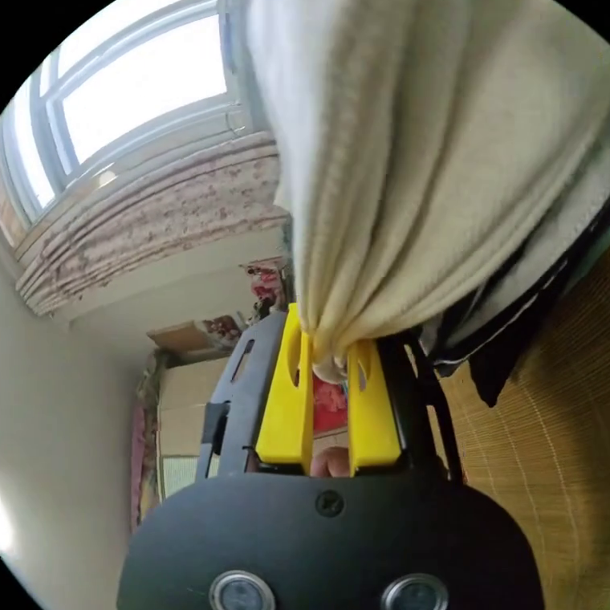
<question>Camera-to-point (x=164, y=381) range?</question>
<answer>Approximately 2.43 m.</answer>
<question>Distance of point (x=215, y=221) from the lens?</question>
<answer>Approximately 1.40 m.</answer>
<question>Compare the depth of point (x=274, y=212) and point (x=274, y=279). Which is farther?</question>
<answer>Point (x=274, y=279).</answer>
<question>What's the z-distance of point (x=231, y=285) from the camera?</question>
<answer>Approximately 2.12 m.</answer>
<question>Range to point (x=205, y=152)?</question>
<answer>Approximately 1.25 m.</answer>
<question>For this image, is point (x=137, y=323) less than 1 m away from the camera? (Y/N)</question>
<answer>N.</answer>
<question>how far is it point (x=274, y=212) to point (x=205, y=152)</question>
<answer>Approximately 0.63 m.</answer>
